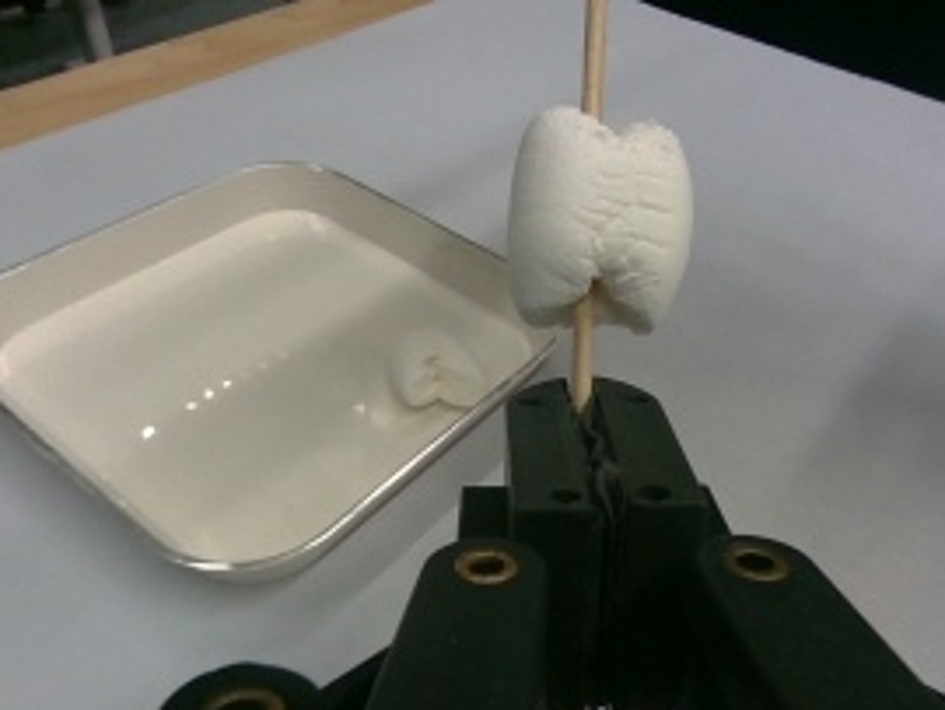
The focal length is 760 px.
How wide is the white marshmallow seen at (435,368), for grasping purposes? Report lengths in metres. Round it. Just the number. 0.03
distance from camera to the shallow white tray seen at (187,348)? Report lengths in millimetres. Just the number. 251
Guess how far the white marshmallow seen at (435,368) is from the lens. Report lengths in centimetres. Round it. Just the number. 25
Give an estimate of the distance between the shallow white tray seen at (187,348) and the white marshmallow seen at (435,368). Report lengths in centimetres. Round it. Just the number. 8
